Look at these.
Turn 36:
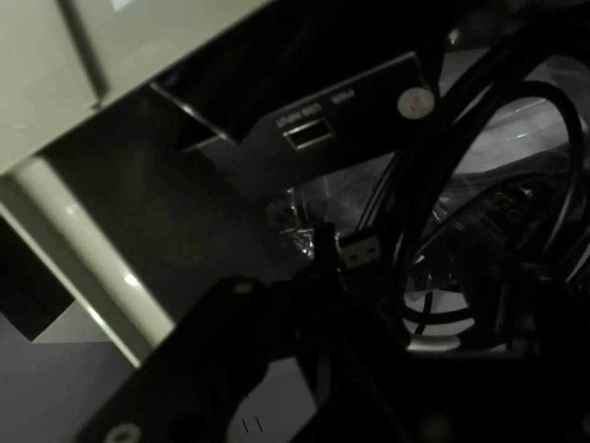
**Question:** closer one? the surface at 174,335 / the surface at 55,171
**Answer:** surface at 174,335

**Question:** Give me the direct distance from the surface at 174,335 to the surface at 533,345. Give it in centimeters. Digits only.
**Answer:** 7.5

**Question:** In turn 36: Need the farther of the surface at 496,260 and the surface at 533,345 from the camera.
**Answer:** surface at 496,260

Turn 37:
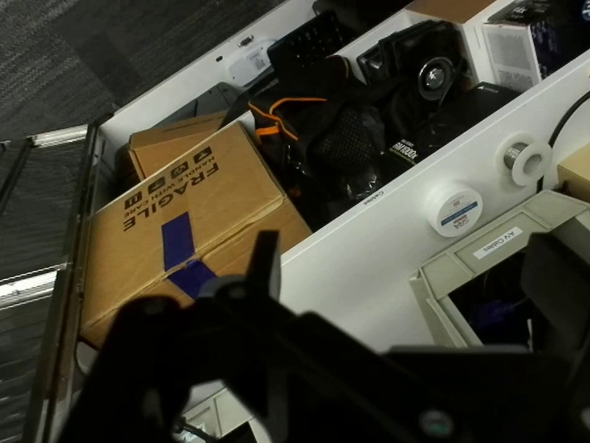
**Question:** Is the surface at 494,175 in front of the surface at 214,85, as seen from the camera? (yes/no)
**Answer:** Yes

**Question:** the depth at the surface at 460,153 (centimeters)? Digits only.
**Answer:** 49.0

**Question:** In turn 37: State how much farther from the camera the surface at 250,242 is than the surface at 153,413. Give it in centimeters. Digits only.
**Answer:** 47.1

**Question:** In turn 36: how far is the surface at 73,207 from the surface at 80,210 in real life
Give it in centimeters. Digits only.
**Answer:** 0.2

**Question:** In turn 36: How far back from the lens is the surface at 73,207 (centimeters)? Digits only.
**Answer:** 13.9

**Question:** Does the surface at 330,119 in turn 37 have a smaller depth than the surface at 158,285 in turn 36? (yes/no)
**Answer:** No

